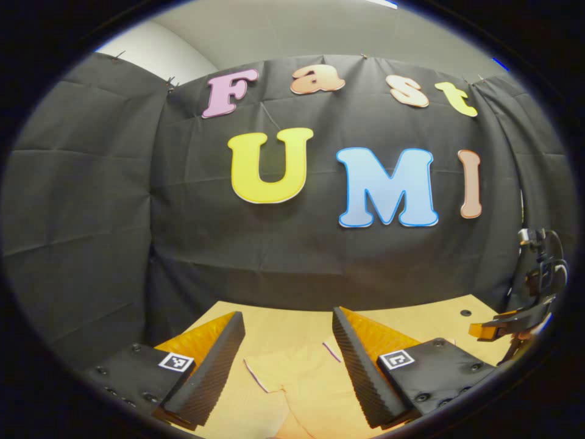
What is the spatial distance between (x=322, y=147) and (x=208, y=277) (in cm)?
78.7

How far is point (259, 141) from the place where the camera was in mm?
747

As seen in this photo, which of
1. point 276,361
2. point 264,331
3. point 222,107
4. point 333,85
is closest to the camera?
point 276,361

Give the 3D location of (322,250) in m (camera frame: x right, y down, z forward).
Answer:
(0.112, 0.132, 0.707)

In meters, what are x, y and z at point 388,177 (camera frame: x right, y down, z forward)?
(0.354, -0.176, 0.643)

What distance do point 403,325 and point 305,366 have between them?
376 mm

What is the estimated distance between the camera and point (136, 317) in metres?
0.633

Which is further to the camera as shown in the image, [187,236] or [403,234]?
[187,236]

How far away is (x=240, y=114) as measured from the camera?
0.779 metres

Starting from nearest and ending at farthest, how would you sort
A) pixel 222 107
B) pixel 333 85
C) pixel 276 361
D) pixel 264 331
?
pixel 276 361, pixel 264 331, pixel 333 85, pixel 222 107

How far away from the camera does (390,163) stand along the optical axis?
637 millimetres

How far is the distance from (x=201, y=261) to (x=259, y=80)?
3.488 ft

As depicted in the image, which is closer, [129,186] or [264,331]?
[264,331]

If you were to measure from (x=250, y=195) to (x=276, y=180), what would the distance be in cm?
12.2

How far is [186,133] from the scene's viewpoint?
0.821 metres

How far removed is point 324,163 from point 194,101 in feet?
2.863

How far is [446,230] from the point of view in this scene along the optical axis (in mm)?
599

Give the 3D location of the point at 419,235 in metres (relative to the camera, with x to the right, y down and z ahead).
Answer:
(0.483, 0.066, 0.626)

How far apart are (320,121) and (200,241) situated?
77.0 centimetres

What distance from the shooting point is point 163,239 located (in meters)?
0.822

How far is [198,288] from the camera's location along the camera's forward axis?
0.791 metres

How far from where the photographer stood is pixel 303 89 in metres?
0.701

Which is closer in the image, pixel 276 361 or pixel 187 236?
pixel 276 361
